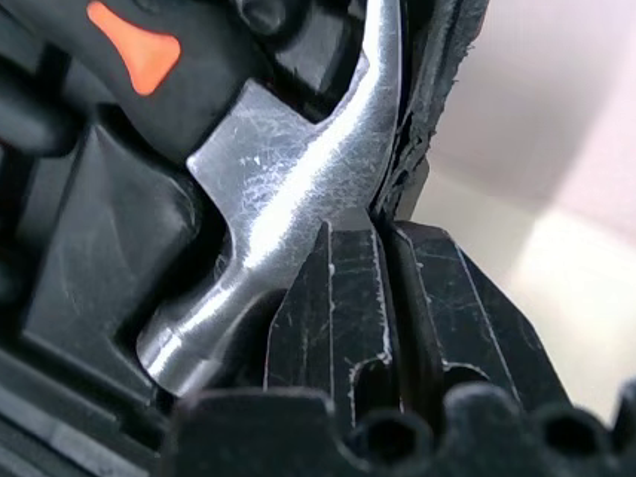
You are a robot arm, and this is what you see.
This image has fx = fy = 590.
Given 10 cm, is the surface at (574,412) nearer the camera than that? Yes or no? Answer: Yes.
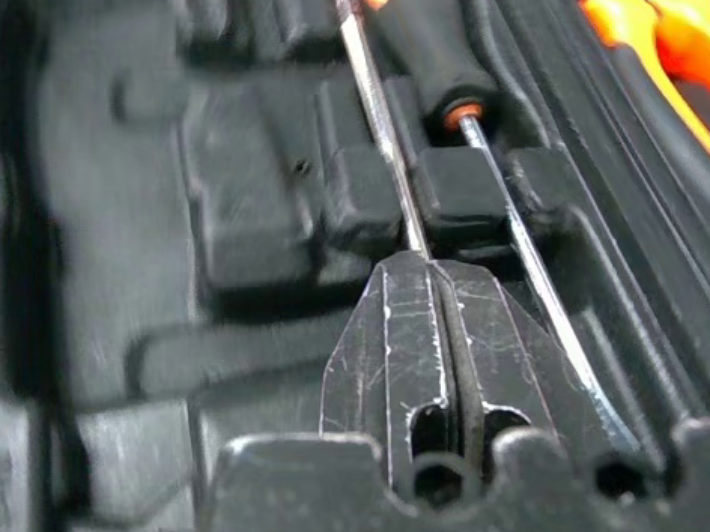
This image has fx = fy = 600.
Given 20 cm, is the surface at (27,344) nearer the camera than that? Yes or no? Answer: Yes.
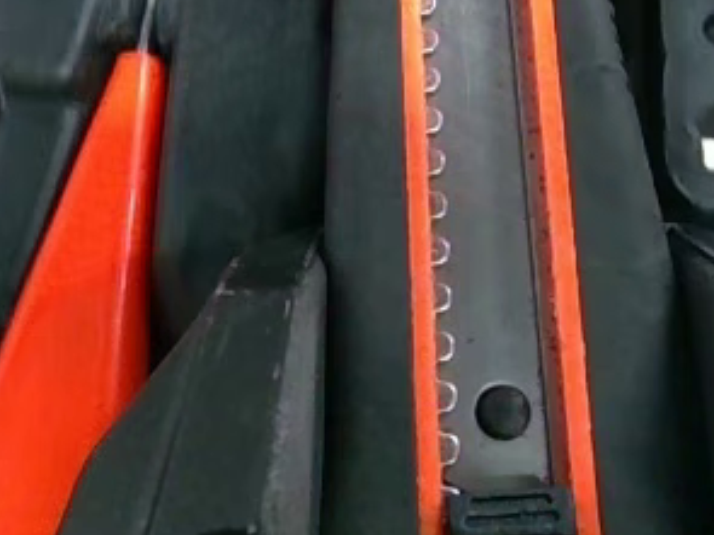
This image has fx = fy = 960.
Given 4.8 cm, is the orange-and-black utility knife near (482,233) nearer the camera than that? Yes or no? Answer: No.
